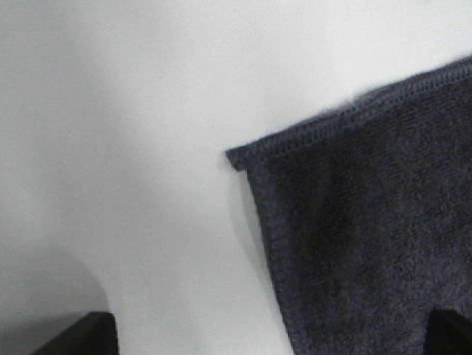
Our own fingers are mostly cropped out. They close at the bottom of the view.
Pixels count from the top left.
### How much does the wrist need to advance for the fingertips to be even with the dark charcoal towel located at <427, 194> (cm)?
Something like 5.5 centimetres.

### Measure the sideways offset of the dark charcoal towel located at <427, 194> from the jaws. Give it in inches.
Around 2.1 inches right.

